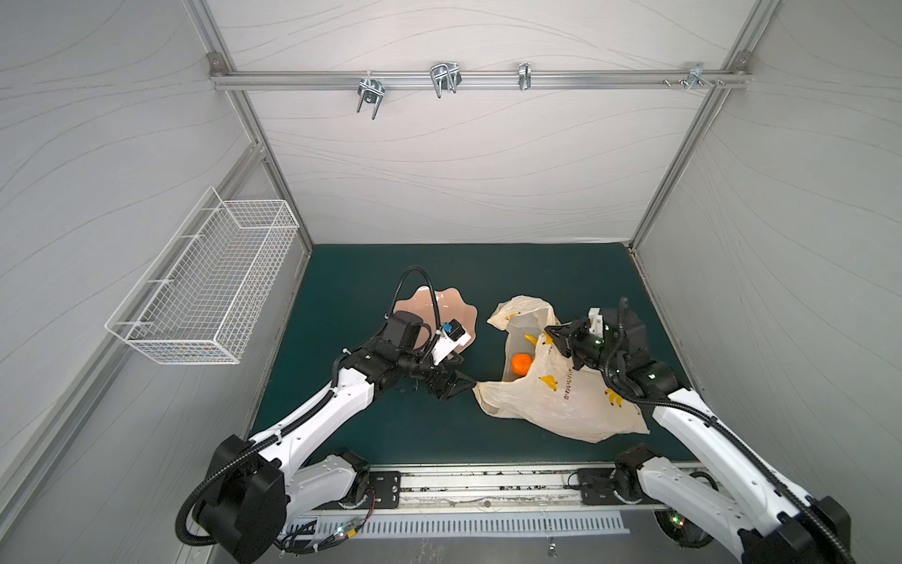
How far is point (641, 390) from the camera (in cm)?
55.8
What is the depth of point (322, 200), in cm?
112.1
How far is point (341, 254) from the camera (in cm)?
123.4
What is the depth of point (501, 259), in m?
1.229
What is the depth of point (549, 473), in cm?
79.0
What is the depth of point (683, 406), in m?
0.502
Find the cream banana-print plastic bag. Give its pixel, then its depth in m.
(543, 385), 0.733 m
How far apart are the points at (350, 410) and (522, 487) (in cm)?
46.9
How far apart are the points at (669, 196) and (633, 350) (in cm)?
73.8
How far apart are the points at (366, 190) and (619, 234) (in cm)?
90.5
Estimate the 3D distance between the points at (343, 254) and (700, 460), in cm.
111.9
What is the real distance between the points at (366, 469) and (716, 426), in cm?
60.8
